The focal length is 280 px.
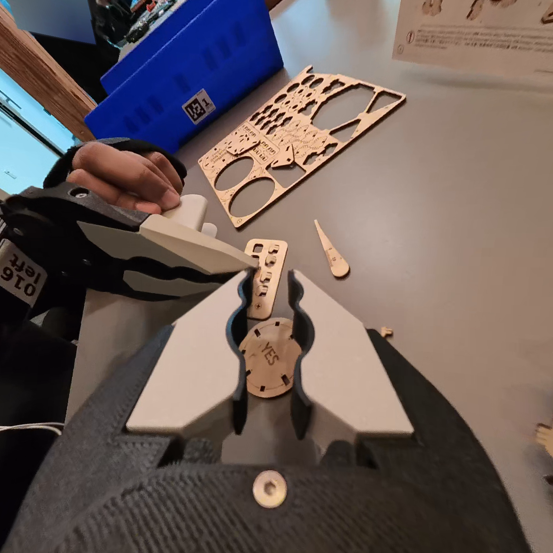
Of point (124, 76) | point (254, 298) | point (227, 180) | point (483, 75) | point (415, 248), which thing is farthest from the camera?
point (124, 76)

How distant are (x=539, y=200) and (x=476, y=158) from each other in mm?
50

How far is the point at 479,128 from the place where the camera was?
0.202 m

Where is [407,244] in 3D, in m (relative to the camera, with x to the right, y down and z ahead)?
(0.081, -0.019, 0.179)

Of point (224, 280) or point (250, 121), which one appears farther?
point (250, 121)

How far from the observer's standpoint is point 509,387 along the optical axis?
0.389ft

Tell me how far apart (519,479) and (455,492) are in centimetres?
8.5

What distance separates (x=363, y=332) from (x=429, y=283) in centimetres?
9.0

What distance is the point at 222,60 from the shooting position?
38.7 centimetres

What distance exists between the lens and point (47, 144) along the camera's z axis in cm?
431.7

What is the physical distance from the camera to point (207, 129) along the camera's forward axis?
0.439 m

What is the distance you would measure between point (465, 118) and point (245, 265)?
0.644ft

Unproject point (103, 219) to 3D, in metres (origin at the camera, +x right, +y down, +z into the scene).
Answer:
(-0.091, -0.029, 0.147)

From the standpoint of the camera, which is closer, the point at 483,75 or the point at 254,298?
the point at 254,298

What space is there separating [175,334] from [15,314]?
6.16 inches

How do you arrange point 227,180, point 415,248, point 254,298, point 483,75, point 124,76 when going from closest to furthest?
1. point 254,298
2. point 415,248
3. point 483,75
4. point 227,180
5. point 124,76

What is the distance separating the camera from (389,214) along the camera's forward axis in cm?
19.8

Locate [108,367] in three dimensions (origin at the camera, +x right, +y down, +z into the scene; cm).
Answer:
(-15.8, 8.6, 25.0)

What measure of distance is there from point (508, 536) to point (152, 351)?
0.289 feet

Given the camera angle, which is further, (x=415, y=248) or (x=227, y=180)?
(x=227, y=180)

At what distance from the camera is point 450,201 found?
0.596 feet

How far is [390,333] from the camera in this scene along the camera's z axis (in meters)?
0.151

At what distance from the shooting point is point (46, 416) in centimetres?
24.1
